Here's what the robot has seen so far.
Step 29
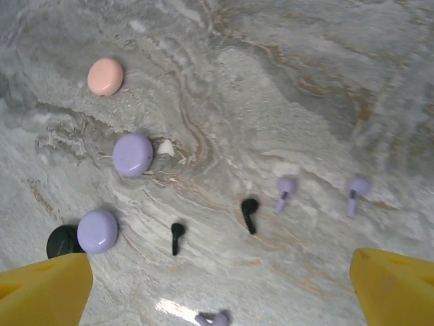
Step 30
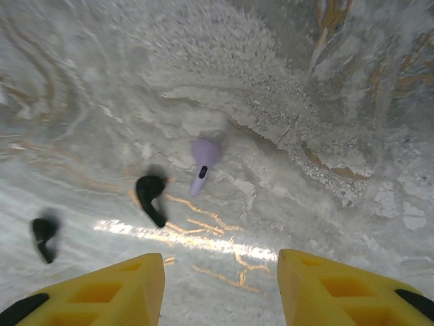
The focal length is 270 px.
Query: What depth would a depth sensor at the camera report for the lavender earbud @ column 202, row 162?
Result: About 144 mm
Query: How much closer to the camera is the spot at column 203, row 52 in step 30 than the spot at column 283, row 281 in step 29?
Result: 90 mm
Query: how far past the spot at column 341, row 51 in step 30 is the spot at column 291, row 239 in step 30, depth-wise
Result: About 23 mm
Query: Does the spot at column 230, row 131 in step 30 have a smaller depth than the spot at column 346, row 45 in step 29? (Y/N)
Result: Y
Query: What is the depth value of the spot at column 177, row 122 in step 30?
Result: About 148 mm
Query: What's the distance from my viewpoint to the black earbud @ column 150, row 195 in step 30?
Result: About 149 mm
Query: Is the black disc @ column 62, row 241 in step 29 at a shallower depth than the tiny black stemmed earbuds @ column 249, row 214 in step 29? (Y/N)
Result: N
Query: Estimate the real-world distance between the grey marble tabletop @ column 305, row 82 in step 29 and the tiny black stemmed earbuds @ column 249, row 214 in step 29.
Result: About 137 mm
